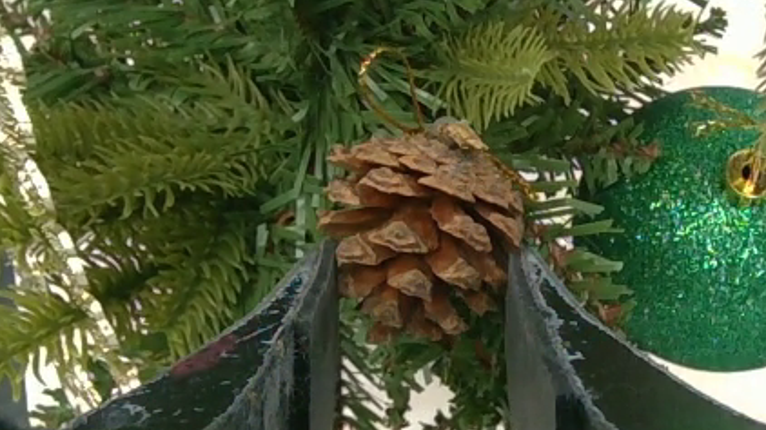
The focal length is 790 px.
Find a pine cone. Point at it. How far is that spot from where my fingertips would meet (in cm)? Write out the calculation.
Where the fingertips would meet: at (426, 266), depth ≈ 14.9 cm
Pine cone: at (427, 225), depth ≈ 13.1 cm
Ahead = object depth - fingertip depth = 13.1 - 14.9 = -1.8 cm
Right of the fingertips ≈ 0.1 cm
Down from the fingertips ≈ -0.9 cm
Distance = √(ahead² + right² + down²) = √((-1.8)² + 0.1² + (-0.9)²) = 2.0 cm
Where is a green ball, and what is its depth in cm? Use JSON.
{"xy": [743, 274], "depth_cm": 18.4}
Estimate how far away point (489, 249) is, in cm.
13.1
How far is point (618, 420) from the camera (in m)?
0.074
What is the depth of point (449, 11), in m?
0.157
